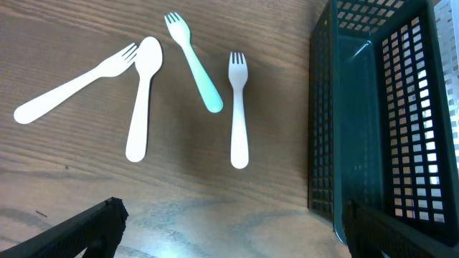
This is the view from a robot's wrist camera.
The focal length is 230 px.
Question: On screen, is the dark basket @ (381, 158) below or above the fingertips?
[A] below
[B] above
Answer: [B]

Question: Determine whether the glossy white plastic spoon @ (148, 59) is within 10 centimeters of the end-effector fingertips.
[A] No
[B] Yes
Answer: [A]

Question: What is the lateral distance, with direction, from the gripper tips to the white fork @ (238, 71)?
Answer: Right: 1.0 centimeters

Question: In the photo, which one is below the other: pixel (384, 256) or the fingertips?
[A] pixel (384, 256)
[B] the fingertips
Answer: [A]

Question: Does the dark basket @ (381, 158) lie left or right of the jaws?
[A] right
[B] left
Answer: [A]

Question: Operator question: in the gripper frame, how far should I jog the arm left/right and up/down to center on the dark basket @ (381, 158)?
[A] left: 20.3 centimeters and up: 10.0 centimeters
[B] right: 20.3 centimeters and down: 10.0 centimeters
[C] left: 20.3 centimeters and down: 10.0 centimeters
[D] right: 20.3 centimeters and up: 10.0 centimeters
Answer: [B]

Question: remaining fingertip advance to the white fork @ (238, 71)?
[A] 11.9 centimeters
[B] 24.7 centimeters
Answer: [B]

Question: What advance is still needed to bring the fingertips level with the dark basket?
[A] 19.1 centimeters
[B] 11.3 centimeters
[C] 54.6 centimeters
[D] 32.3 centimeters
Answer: [A]

